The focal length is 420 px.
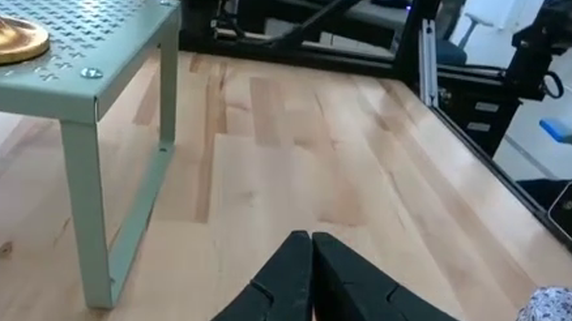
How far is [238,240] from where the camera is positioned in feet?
1.007

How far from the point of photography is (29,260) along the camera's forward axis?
0.254 m

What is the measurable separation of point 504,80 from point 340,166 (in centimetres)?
50.4

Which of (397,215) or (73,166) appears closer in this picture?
(73,166)

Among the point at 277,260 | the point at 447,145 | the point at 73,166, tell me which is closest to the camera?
the point at 277,260

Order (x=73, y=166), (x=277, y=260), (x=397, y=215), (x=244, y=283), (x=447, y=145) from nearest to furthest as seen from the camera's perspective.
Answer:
(x=277, y=260) → (x=73, y=166) → (x=244, y=283) → (x=397, y=215) → (x=447, y=145)

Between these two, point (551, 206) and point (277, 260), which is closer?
point (277, 260)

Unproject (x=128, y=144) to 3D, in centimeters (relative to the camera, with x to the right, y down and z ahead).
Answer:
(-14.8, -1.5, 39.3)

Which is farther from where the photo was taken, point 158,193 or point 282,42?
point 282,42

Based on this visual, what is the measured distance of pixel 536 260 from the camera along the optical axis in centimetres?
35.8

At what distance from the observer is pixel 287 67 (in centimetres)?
67.6

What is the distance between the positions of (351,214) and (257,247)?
9.8 centimetres

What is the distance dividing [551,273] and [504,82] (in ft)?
1.683

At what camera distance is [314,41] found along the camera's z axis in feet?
2.278

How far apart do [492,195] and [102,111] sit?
399 mm

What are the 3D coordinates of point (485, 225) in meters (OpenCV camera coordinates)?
(0.183, 0.060, 0.390)

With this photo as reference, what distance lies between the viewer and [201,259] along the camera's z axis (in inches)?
11.18

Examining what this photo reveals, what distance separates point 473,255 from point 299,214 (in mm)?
146

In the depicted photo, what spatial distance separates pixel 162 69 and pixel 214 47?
31.0 centimetres

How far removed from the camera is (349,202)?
0.380 m

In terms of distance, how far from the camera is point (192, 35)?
66.3 cm

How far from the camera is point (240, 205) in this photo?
344 millimetres

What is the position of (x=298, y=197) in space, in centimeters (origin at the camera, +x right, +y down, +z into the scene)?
(1.0, 3.3, 37.0)
